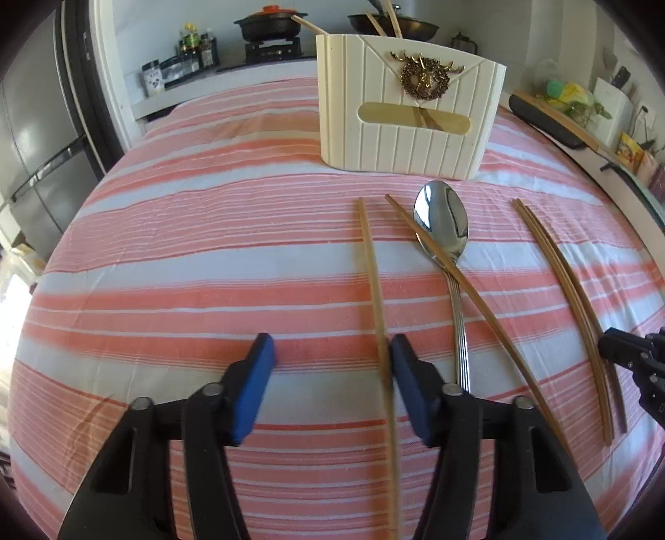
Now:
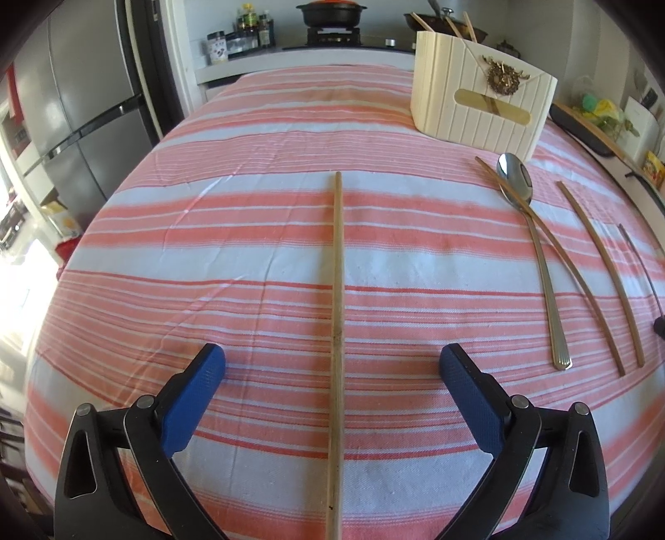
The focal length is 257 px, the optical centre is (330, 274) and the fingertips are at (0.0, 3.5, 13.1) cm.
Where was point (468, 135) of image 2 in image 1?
[385, 160]
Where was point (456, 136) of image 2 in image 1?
[369, 165]
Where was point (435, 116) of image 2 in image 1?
[338, 142]
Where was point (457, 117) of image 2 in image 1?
[367, 139]
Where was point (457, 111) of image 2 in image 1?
[365, 131]
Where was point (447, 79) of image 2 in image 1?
[345, 92]
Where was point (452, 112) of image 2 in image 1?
[359, 134]
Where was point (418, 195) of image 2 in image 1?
[287, 278]
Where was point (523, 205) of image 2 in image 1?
[445, 263]
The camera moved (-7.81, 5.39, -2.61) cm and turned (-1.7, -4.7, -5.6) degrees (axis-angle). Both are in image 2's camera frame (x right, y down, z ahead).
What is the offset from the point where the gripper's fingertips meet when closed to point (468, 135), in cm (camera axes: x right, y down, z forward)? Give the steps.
Match in image 1: (385, 160)
Lens distortion: too large to triangulate
Depth ≈ 22.4 cm
Right of the camera ≈ 15.3 cm
Down from the camera ≈ -15.4 cm
From the fingertips = (right, down, depth) - fingertips = (15.3, -15.4, 22.4) - (0.0, 3.5, 13.1) = (15.3, -18.9, 9.3) cm
Would the fingertips close on that exact spot? no
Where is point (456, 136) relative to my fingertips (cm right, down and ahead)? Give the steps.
Match in image 1: (369, 165)
Lens distortion: too large to triangulate
Depth ≈ 23.0 cm
Right of the camera ≈ 14.0 cm
Down from the camera ≈ -15.3 cm
From the fingertips = (right, down, depth) - fingertips = (14.0, -15.3, 23.0) - (0.0, 3.5, 13.1) = (14.0, -18.8, 9.9) cm
Would the fingertips close on that exact spot? no
